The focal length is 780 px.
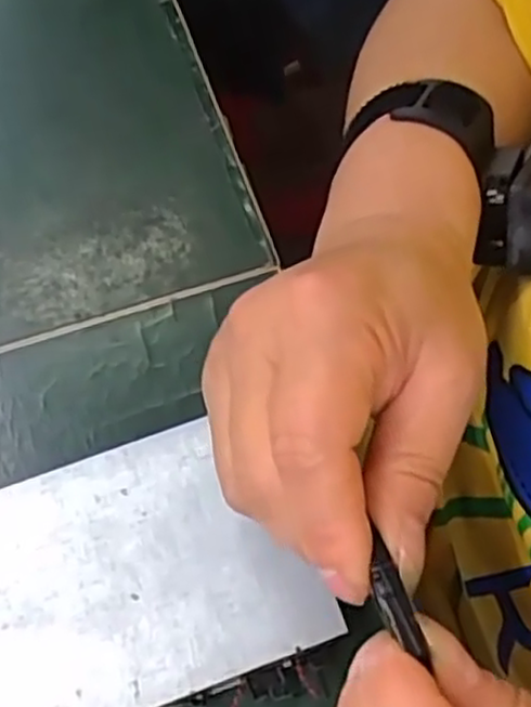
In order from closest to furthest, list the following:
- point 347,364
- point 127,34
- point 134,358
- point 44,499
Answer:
point 347,364
point 44,499
point 134,358
point 127,34

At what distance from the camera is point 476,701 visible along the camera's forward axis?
176mm

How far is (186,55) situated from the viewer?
0.358 m

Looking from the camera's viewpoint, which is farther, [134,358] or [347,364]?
[134,358]

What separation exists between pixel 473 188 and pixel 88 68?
0.190m

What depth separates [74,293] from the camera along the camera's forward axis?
0.308 m

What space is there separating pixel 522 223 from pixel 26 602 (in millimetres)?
204

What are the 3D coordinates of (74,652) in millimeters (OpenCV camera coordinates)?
(-57, 89, 239)

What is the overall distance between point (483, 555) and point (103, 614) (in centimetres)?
13.9

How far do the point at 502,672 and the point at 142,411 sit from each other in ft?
0.526

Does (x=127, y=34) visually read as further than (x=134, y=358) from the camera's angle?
Yes

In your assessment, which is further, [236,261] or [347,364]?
[236,261]

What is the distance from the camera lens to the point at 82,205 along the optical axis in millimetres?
323

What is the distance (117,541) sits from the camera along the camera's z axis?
0.251 m

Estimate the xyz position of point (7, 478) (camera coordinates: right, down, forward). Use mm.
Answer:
(-92, 44, 279)

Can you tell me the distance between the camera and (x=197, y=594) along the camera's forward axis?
243 mm

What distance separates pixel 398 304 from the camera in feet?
0.666

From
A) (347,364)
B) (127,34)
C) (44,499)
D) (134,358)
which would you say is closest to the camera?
(347,364)

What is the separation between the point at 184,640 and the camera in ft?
0.782

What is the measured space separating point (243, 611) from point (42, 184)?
0.196 meters

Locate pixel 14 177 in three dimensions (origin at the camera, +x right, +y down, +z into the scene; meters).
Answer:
(-0.111, -0.078, 0.336)

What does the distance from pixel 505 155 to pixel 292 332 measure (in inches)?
6.16

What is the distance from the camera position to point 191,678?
0.234 metres
